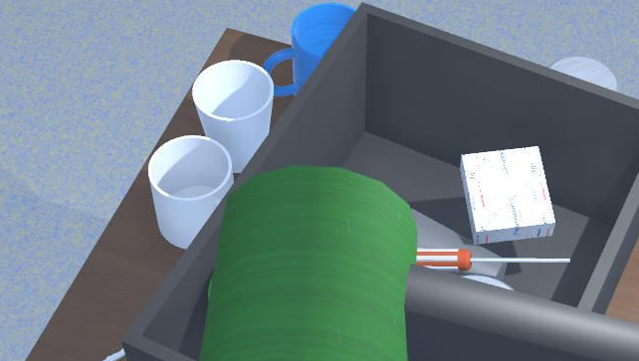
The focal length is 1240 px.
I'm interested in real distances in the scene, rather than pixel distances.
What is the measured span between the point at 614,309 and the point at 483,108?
0.219 metres

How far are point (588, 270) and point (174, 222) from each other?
38.6 cm

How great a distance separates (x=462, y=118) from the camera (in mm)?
1171

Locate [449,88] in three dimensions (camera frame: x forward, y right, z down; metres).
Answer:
(1.148, 0.120, -0.086)

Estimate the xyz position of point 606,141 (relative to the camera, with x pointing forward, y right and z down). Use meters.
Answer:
(1.099, 0.255, -0.034)

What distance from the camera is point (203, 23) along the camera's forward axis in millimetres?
2690

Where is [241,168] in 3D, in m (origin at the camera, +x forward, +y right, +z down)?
(1.224, -0.077, -0.012)

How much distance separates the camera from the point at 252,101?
122.6 cm

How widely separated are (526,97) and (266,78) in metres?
0.250

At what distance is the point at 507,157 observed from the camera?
3.633ft

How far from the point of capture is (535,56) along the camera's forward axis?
2.617m

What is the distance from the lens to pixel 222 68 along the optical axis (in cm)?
119.8

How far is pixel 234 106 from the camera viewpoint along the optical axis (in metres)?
1.236

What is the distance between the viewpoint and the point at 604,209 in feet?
3.832

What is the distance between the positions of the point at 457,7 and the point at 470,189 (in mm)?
1671

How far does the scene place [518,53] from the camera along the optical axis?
8.606 ft

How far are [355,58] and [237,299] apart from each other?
687mm
